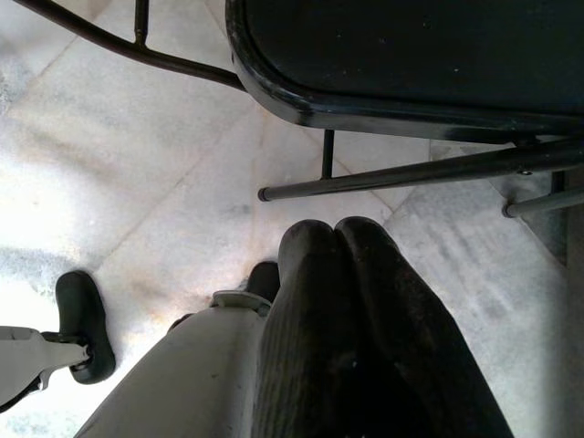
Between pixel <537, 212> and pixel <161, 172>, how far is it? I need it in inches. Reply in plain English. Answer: The distance separating pixel <161, 172> and pixel <537, 212> is roughly 25.9 in.
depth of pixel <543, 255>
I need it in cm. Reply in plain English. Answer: From the lens, pixel <543, 255> is about 64.6 cm away.
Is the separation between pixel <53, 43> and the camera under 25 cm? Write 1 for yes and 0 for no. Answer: 0
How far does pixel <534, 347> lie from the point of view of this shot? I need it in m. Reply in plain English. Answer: Seen from the camera, pixel <534, 347> lies at a depth of 0.645 m.
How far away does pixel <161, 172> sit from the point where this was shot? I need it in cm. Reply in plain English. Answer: The z-distance from the camera to pixel <161, 172> is 62.6 cm.
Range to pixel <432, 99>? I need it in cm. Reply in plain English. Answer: Seen from the camera, pixel <432, 99> lies at a depth of 21.4 cm.
